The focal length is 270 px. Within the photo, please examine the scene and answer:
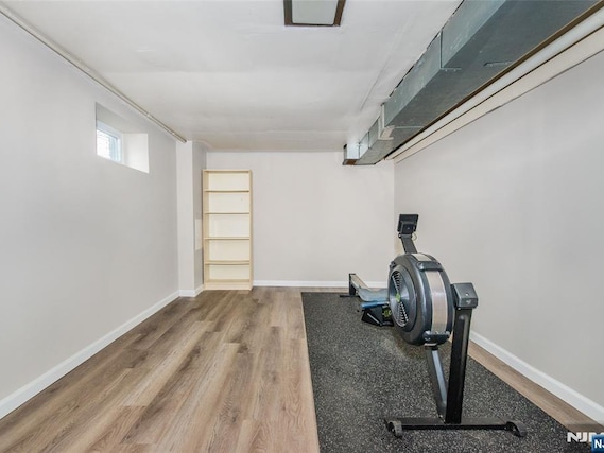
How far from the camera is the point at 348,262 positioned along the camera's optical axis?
475 centimetres

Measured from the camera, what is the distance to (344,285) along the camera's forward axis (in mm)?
4742

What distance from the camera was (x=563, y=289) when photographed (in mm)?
1822

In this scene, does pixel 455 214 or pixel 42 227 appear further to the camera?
pixel 455 214

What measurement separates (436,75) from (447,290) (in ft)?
4.30

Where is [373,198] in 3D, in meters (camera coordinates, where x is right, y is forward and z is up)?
(1.20, 4.74, 0.47)

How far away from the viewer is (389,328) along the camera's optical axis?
301 centimetres

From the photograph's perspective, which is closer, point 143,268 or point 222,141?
point 143,268

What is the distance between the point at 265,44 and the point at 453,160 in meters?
2.30

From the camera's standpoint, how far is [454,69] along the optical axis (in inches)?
65.9

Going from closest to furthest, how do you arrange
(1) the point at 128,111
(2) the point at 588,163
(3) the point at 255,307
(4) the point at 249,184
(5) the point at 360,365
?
1. (2) the point at 588,163
2. (5) the point at 360,365
3. (1) the point at 128,111
4. (3) the point at 255,307
5. (4) the point at 249,184

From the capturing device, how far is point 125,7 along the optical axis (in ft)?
4.69

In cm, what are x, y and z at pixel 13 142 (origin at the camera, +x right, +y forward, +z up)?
(-174, 159, 51)

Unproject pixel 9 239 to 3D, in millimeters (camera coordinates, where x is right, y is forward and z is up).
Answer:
(-1738, 1562, -76)

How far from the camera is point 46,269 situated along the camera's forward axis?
71.3 inches

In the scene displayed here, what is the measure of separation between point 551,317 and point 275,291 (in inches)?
129

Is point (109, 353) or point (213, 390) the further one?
point (109, 353)

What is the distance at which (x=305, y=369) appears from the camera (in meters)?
2.12

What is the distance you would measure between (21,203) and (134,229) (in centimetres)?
124

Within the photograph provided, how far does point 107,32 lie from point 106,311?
2.19 meters

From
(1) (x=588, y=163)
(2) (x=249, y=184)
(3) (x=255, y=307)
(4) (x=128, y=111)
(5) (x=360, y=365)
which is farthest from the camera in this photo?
(2) (x=249, y=184)

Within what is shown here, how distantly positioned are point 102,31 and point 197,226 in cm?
290

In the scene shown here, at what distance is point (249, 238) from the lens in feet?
14.4
